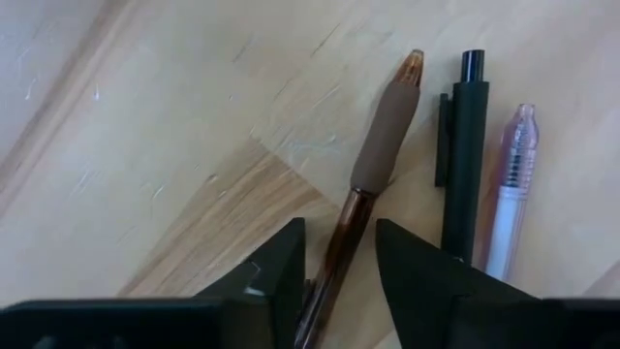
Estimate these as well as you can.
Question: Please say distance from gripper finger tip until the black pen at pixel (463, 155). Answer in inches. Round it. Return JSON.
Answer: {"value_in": 2}

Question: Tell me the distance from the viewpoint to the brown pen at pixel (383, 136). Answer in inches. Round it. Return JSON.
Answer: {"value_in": 3}

